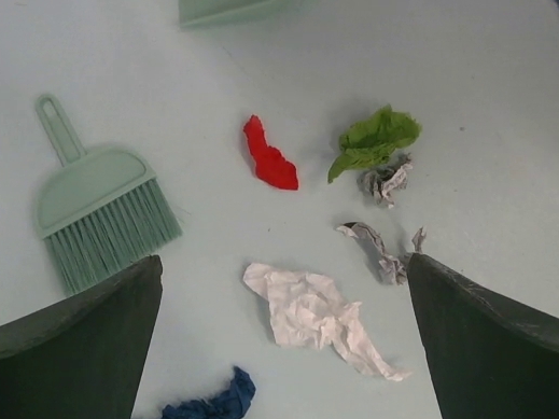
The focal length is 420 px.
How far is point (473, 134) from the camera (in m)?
0.42
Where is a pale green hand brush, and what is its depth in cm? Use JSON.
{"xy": [105, 215], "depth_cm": 39.8}
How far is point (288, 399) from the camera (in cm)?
37.5
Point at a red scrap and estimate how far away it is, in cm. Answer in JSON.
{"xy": [277, 171], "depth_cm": 40.6}
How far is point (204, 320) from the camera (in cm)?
38.6
